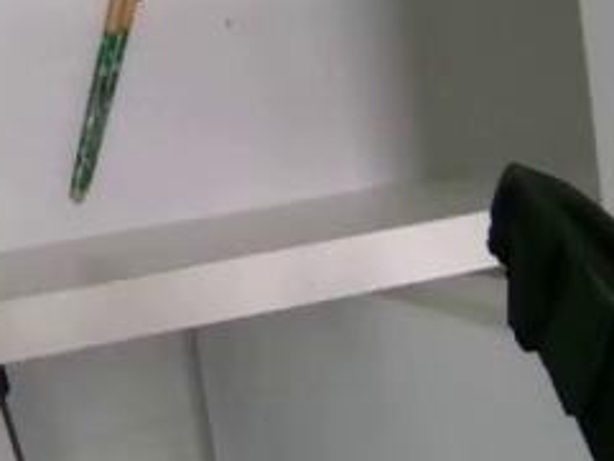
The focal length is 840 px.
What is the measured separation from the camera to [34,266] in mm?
284

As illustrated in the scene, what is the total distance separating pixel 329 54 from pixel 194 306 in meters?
0.189

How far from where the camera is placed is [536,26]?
0.431 m

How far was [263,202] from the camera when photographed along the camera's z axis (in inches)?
15.25

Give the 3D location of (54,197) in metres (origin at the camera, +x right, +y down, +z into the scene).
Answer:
(-0.113, -0.014, 0.354)

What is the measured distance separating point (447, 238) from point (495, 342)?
48mm

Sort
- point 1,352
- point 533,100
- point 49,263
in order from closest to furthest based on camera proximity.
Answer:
point 1,352 → point 49,263 → point 533,100

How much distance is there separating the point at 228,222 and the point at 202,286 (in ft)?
0.373

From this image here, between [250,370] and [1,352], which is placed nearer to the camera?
[1,352]

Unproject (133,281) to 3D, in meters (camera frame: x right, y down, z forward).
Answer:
(-0.051, 0.015, 0.235)

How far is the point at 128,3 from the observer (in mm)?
355

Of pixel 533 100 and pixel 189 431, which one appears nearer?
pixel 533 100

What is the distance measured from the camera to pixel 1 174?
345 mm

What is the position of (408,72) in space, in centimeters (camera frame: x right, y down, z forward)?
(4.5, -7.5, 40.9)

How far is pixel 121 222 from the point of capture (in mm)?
366

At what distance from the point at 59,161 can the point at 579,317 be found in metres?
0.288

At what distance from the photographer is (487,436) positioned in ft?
1.018

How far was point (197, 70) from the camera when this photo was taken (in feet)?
1.219

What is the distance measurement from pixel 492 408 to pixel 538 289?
19.7 cm

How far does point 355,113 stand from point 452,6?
0.071 m

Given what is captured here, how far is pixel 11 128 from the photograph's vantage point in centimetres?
34.5

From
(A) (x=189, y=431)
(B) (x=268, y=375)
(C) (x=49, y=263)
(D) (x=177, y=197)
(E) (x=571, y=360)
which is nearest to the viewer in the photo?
(E) (x=571, y=360)
